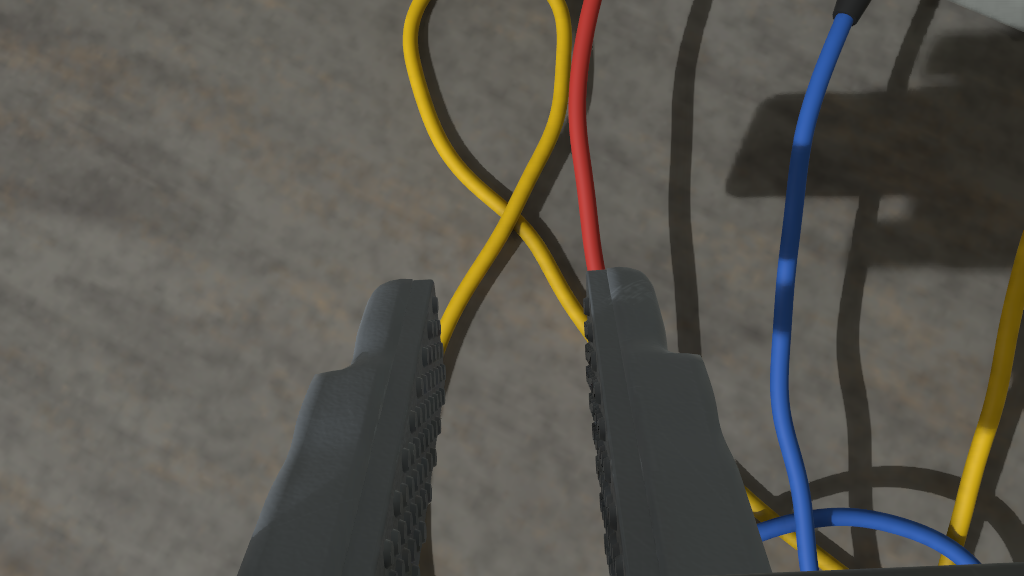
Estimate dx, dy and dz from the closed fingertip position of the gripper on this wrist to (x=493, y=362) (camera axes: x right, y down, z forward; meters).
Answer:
(-0.005, 0.012, 0.078)

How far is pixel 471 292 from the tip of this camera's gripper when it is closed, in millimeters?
76

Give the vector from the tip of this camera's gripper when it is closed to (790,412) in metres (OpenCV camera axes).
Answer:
(0.061, 0.021, 0.049)

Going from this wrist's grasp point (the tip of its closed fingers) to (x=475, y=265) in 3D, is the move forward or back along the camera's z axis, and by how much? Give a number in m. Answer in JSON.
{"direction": "forward", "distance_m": 0.076}

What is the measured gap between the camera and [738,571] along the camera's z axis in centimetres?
9.3

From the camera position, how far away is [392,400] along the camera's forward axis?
126 mm

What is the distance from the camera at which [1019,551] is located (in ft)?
0.75

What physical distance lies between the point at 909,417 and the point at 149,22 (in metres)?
0.22

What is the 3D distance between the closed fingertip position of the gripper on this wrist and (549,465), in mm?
82

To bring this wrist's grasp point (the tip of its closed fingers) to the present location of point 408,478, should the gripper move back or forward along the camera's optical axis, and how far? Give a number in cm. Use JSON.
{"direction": "back", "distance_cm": 4.4}

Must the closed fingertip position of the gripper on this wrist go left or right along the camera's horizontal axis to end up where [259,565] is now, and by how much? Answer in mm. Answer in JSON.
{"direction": "left", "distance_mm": 26}

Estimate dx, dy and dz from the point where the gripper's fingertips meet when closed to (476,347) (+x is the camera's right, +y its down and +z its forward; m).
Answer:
(-0.009, 0.008, 0.079)

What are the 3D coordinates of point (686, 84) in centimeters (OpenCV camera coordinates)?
(4.5, -5.3, 25.4)

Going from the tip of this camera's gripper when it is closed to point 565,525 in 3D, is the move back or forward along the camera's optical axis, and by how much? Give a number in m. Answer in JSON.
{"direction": "forward", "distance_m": 0.069}

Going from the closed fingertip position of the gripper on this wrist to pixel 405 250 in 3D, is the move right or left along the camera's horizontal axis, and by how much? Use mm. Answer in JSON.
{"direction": "left", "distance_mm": 27}

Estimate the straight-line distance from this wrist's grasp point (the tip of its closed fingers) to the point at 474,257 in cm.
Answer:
8.5

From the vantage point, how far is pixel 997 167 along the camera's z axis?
246 millimetres

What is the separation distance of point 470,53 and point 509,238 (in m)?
0.05

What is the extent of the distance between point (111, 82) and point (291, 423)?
0.10 meters

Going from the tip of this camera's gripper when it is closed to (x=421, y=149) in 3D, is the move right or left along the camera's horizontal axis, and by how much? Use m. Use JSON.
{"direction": "left", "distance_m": 0.024}
